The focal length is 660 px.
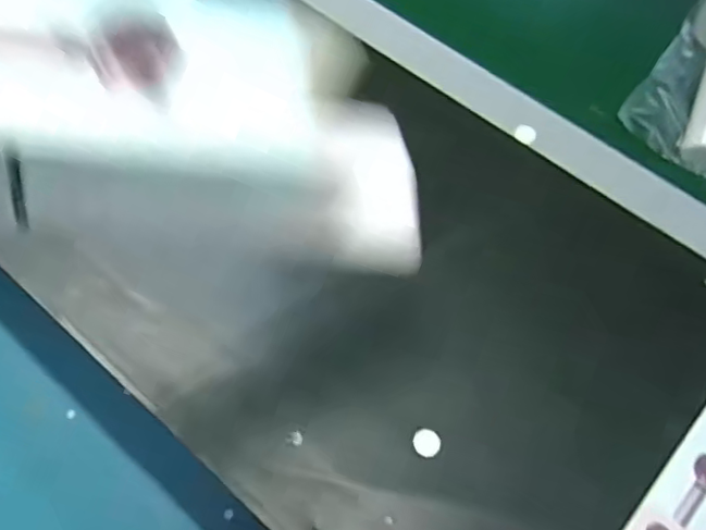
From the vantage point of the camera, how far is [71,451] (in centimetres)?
71.1

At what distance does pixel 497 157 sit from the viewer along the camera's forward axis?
47.7cm

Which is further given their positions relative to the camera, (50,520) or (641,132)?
(50,520)

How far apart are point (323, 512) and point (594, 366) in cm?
18.3

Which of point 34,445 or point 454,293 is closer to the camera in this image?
point 454,293

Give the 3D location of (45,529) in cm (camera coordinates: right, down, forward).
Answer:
(-34.3, 29.4, 69.3)

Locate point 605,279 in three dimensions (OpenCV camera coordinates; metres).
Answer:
(0.155, 0.010, 0.415)

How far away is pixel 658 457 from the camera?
37.0 cm

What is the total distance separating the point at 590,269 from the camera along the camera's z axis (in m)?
0.423

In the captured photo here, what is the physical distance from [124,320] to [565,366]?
0.950 feet

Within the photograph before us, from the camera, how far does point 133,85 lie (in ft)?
0.682

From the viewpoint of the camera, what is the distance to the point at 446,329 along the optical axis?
456mm

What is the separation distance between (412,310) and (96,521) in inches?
19.75

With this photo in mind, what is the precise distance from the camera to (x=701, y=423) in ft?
1.251

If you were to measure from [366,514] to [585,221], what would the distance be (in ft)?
0.760

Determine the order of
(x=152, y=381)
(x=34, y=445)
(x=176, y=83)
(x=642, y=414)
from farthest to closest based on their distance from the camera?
(x=34, y=445) → (x=152, y=381) → (x=642, y=414) → (x=176, y=83)

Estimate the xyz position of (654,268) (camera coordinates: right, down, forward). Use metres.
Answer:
(0.182, 0.003, 0.409)

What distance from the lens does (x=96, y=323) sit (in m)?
0.431

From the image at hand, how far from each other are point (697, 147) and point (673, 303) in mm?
123

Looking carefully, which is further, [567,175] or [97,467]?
[97,467]

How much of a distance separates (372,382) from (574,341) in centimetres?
13.8

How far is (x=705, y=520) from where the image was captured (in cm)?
35.5

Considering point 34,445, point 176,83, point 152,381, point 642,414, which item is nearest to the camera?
point 176,83
